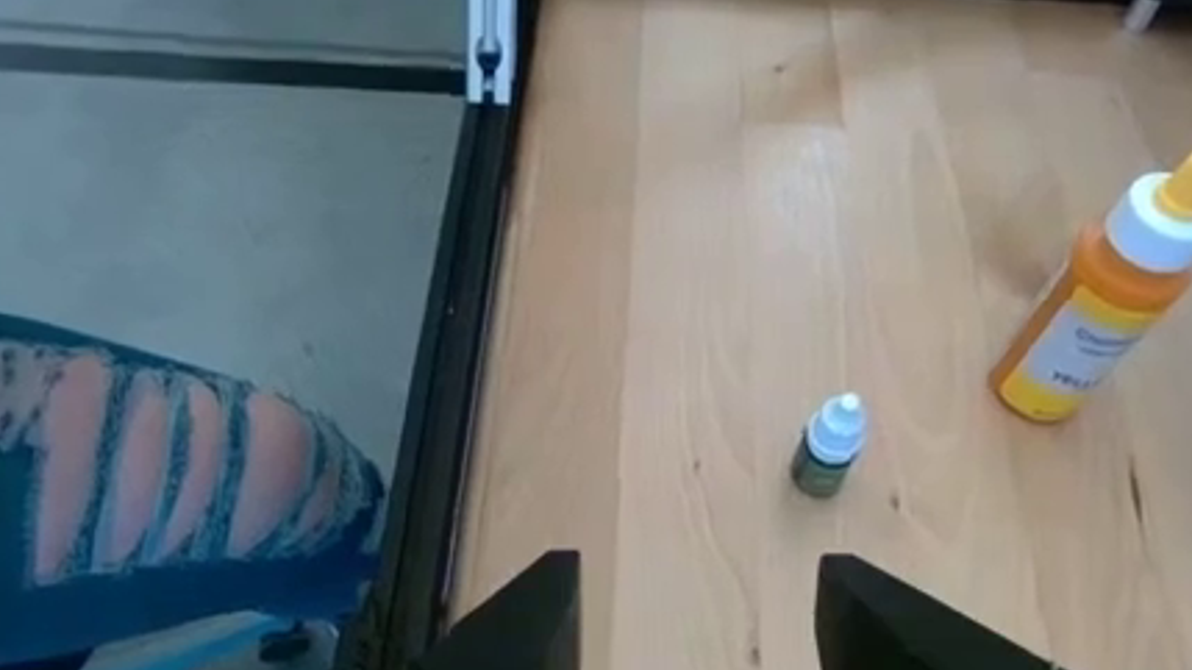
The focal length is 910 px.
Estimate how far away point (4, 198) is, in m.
1.427
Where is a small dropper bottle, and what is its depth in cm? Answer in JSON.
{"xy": [832, 446], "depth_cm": 28.9}
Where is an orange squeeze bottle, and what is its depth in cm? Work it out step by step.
Location: (1101, 293)
Opposite edges: (1085, 235), (1167, 310)
Size in the image = √((1167 − 1085)² + (310 − 235)²) = 111 px
Physical size ≈ 3.4 cm
Depth = focal length × physical size ÷ size in the image = 910 × 3.4 ÷ 111 = 27.9 cm
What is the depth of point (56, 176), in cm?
145.4
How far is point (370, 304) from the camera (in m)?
1.341
